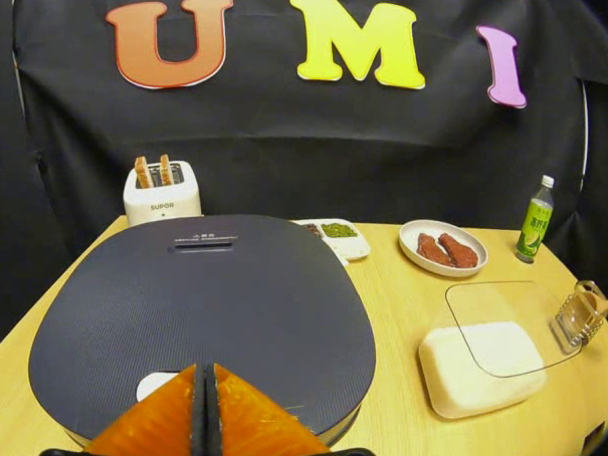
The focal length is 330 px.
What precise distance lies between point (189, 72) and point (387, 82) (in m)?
0.503

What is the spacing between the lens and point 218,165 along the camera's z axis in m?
0.783

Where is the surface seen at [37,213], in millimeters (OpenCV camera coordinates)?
(-714, -57, 652)

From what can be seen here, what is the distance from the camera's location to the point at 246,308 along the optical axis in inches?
7.44

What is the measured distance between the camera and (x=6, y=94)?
478mm

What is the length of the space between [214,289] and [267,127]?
0.655 metres

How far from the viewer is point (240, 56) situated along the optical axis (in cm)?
66.9

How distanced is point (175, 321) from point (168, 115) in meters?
0.693

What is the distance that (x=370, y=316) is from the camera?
458mm

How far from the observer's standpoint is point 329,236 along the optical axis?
0.657 m

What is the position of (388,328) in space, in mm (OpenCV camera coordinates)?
(129, 160, 433)

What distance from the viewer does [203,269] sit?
0.710 feet

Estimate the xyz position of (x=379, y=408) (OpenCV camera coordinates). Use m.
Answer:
(0.100, 0.224, 0.305)

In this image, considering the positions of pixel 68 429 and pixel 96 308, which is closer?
pixel 68 429

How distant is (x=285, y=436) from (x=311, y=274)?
0.146 metres

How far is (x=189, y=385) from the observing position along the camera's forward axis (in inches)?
4.49

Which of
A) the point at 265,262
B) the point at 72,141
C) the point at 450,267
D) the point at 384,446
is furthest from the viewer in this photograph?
the point at 72,141

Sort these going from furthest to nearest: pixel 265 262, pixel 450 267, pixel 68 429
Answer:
pixel 450 267
pixel 265 262
pixel 68 429

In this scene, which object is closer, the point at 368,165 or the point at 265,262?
the point at 265,262

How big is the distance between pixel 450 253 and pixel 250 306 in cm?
55.2

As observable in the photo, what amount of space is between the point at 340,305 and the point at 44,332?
7.50 inches

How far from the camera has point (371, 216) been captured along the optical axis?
92.4cm

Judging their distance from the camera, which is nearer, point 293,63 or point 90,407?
point 90,407
